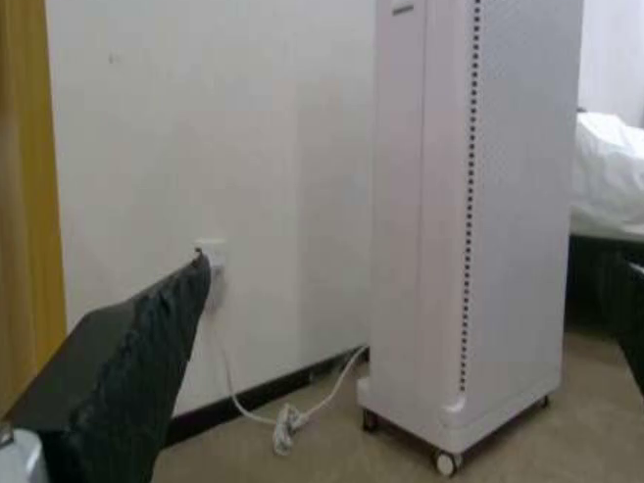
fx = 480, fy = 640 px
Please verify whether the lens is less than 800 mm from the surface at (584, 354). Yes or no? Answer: No
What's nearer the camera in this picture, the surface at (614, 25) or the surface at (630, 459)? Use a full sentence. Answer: For the surface at (614, 25) versus the surface at (630, 459), closer to the camera is the surface at (630, 459).
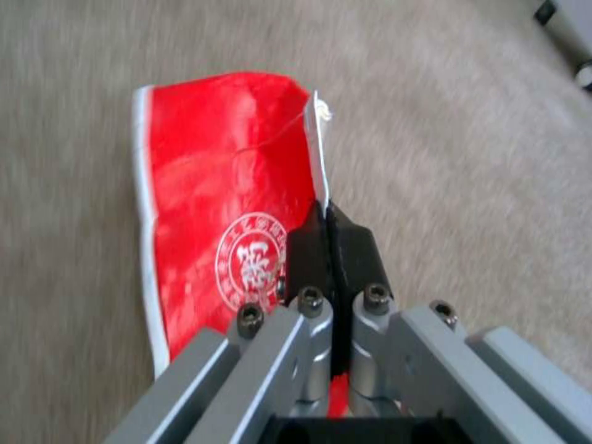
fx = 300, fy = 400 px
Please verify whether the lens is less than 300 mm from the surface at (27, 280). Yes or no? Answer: Yes
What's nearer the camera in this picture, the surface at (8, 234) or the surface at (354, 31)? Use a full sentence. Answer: For the surface at (8, 234) versus the surface at (354, 31), closer to the camera is the surface at (8, 234).
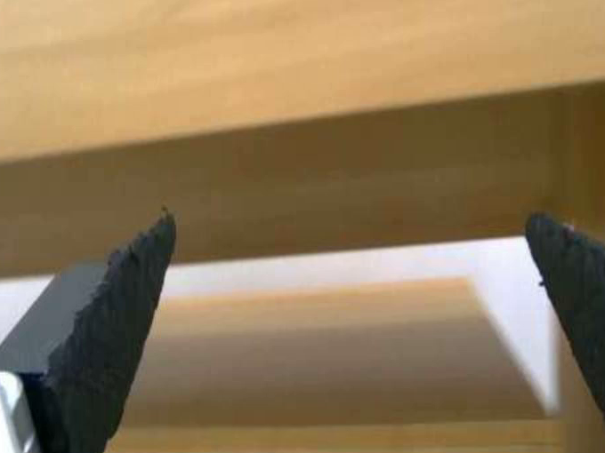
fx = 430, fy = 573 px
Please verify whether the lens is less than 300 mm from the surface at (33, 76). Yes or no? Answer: Yes
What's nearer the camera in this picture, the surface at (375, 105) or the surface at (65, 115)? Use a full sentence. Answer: For the surface at (375, 105) versus the surface at (65, 115), closer to the camera is the surface at (375, 105).
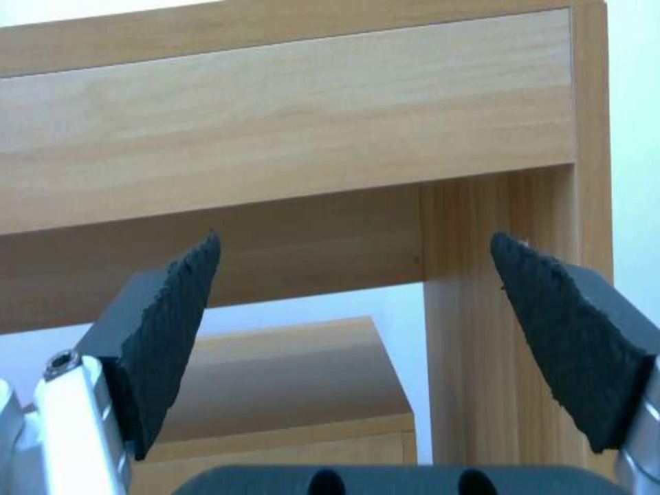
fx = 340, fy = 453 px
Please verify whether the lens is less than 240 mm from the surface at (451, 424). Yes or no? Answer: No
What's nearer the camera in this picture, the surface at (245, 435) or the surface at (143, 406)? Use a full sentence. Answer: For the surface at (245, 435) versus the surface at (143, 406), closer to the camera is the surface at (143, 406).
